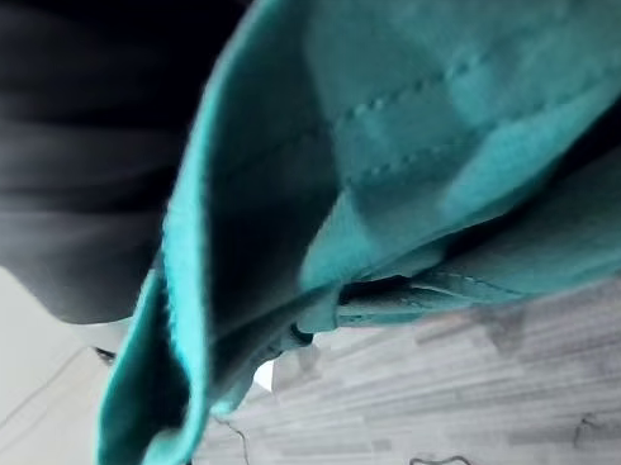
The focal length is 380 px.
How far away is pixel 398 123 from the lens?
7.0cm

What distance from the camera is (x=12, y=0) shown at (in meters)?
0.047

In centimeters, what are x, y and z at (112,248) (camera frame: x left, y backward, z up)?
(4.1, -7.6, -0.3)

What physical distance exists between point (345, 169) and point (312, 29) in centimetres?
2.6

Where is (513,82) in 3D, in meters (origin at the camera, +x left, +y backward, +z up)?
(-0.037, -0.076, 0.027)

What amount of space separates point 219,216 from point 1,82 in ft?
0.115

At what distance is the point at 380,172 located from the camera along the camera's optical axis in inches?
3.04

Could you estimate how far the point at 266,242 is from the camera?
6.4 centimetres

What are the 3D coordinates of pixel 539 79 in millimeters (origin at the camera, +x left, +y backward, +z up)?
(-42, -77, 28)

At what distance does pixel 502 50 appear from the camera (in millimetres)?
68

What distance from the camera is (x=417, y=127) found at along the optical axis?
0.252ft

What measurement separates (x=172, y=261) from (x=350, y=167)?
0.122 feet

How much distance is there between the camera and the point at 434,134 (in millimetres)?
79

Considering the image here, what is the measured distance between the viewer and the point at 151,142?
6.4 cm

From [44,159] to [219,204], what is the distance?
3.0 centimetres

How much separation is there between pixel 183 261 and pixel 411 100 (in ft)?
0.142

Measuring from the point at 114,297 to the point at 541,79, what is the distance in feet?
0.327

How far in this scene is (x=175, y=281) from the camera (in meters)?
0.057
